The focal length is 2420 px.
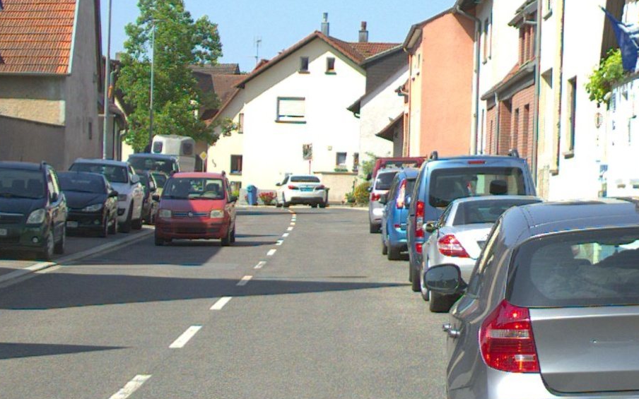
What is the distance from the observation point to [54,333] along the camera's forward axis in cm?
2330

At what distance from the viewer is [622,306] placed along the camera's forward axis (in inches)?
383

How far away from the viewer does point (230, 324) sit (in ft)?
81.0

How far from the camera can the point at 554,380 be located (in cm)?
970

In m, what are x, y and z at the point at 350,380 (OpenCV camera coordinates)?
(0.24, 1.37, 18.47)

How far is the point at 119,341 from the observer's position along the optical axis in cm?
2238

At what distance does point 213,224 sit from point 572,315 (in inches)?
1602

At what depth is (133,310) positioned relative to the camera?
26853 mm

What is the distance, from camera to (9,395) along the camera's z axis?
16.9 meters

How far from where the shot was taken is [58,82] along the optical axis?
79.9m

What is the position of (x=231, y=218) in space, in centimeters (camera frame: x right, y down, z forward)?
(-182, 39, 5047)

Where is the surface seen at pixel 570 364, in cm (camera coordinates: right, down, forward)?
(101, 66, 973)

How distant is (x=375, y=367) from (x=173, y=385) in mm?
2253

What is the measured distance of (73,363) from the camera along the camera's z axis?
1994cm
